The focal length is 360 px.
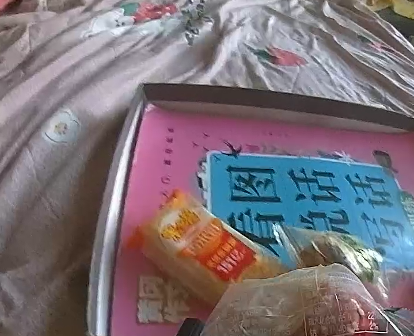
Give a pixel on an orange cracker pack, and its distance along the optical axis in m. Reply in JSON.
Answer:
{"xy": [200, 247], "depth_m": 0.190}

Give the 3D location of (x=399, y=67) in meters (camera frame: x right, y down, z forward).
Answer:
(0.312, -0.186, 0.524)

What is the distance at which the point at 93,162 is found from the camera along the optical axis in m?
0.262

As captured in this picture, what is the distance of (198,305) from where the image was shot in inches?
7.46

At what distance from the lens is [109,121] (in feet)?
0.985

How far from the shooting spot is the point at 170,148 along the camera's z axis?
287 mm

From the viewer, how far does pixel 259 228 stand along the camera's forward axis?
23.5 centimetres

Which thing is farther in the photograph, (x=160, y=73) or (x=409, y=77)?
(x=409, y=77)

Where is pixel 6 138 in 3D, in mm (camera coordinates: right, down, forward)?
(-172, -32, 268)

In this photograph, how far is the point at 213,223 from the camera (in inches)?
7.96

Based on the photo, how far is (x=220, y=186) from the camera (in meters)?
0.263

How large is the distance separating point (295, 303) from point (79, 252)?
0.154m

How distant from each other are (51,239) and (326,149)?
23.6 cm

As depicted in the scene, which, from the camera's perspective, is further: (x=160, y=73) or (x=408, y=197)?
(x=160, y=73)

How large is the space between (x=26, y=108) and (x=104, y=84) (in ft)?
0.258

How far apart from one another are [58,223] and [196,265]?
0.101 metres

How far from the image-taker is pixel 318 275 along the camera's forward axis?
9.8 centimetres

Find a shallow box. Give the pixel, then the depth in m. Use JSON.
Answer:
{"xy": [113, 215], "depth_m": 0.223}
